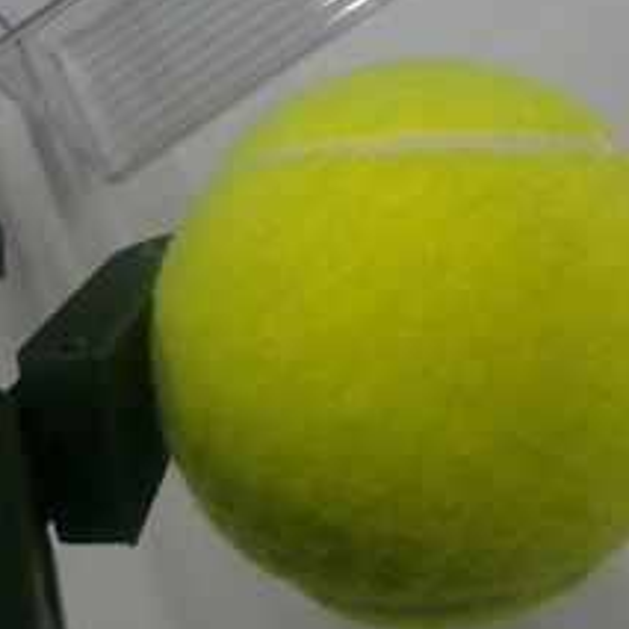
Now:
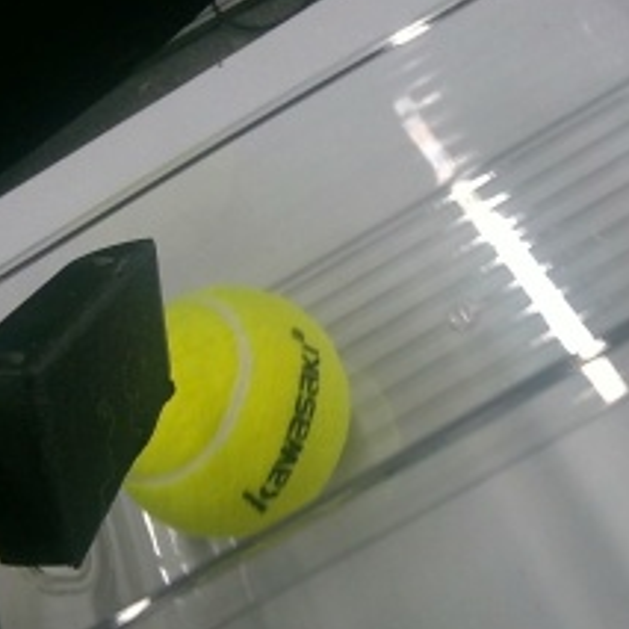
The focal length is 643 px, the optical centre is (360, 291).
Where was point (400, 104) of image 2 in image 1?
out of view
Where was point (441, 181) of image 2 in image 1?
out of view
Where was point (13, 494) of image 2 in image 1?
on the gripper
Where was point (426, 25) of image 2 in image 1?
out of view
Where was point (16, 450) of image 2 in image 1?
on the gripper
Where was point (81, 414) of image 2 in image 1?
on the gripper
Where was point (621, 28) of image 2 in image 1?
out of view
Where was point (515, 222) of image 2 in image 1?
out of view
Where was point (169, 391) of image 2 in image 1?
on the gripper
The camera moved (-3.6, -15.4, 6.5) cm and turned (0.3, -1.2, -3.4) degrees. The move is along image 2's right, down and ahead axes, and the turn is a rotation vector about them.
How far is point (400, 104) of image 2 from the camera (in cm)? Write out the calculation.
Match in image 1: out of view, so can't triangulate
Depth by eye ~ 25.3 cm
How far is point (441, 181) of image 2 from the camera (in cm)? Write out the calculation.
Match in image 1: out of view, so can't triangulate
Depth by eye ~ 23.4 cm
